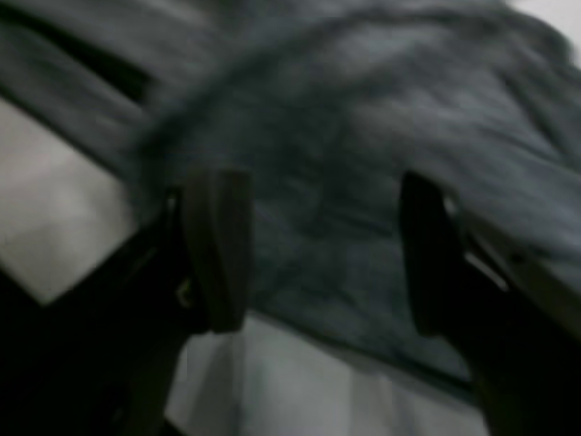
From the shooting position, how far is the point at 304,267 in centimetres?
15.5

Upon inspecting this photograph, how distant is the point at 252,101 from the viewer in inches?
6.91

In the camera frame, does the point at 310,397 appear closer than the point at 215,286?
No

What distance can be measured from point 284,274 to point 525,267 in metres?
0.10

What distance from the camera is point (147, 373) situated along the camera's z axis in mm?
76

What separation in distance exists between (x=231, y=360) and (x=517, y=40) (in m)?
0.18

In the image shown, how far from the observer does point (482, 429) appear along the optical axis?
0.424ft

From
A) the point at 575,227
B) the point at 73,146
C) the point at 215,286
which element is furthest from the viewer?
the point at 73,146

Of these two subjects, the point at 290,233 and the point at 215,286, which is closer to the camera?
the point at 215,286

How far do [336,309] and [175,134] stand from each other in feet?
0.34

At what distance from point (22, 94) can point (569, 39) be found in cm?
27.8

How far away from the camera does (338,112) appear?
0.530ft

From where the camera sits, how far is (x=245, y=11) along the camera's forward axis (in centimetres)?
20.1

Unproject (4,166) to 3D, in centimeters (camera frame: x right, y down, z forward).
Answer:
(-13.7, -2.5, 20.1)

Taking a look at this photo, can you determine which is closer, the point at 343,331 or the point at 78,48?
the point at 343,331

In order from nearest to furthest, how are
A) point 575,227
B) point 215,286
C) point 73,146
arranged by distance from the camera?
1. point 215,286
2. point 575,227
3. point 73,146

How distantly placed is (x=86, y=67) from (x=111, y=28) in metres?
0.02

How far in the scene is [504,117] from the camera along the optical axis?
15.1 cm

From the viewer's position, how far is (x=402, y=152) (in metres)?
0.15

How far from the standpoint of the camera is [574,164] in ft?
0.47

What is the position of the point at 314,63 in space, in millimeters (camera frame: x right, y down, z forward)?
(11, -68, 174)

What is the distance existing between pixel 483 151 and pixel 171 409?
0.15 metres

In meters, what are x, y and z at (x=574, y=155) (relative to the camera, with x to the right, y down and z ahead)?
(0.112, -0.025, 0.145)
